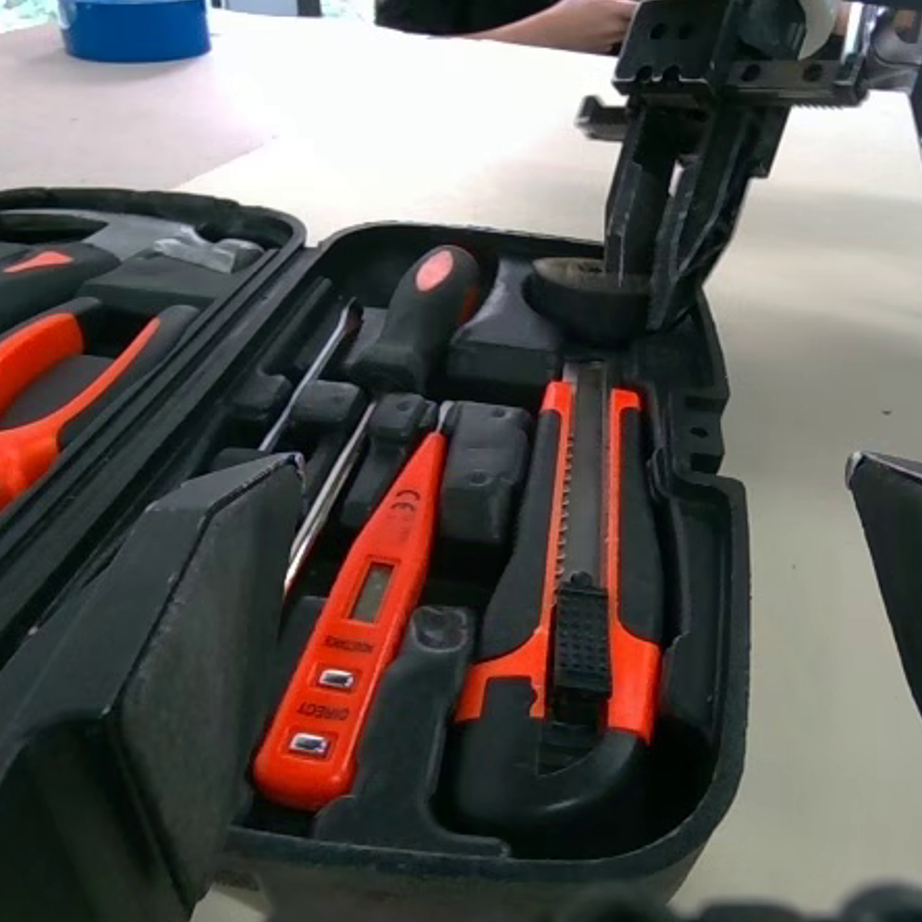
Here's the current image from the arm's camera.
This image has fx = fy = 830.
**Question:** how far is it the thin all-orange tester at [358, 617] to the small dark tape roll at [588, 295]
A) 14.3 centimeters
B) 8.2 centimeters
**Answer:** A

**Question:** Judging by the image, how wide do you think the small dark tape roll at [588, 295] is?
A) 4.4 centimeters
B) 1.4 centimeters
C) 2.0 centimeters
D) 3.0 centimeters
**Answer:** A

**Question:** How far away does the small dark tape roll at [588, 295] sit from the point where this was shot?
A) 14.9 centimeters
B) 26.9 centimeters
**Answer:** B

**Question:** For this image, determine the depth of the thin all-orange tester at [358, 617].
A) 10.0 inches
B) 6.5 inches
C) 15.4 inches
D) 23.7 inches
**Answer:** B

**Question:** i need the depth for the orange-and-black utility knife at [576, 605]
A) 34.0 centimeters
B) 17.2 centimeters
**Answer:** B

